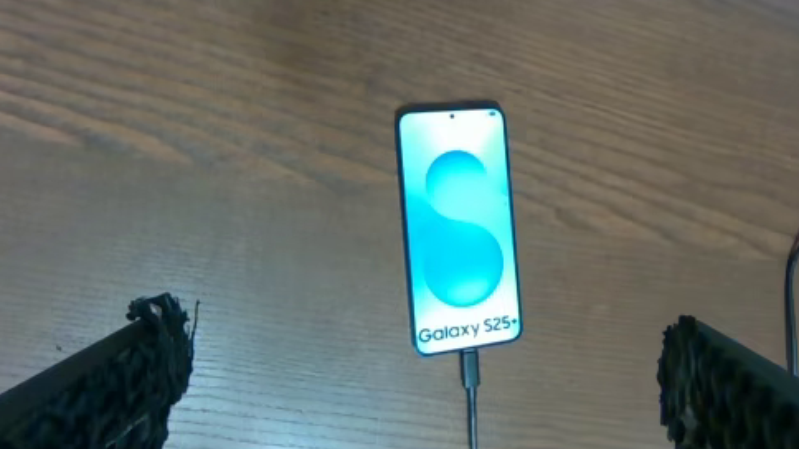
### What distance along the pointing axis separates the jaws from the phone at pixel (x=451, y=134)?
0.256 metres

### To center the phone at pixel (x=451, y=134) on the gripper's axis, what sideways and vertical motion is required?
0.017 metres to the right / 0.068 metres down

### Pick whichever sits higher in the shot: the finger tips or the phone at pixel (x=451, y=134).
the phone at pixel (x=451, y=134)

